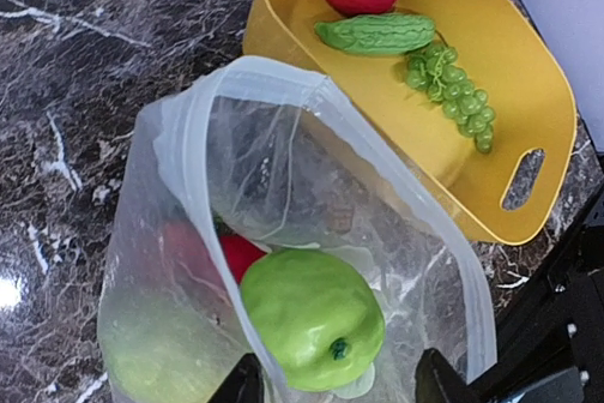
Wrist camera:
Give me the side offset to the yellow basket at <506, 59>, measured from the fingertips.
It's 0.180 m right.
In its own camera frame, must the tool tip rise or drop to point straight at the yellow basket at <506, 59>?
Should be up.
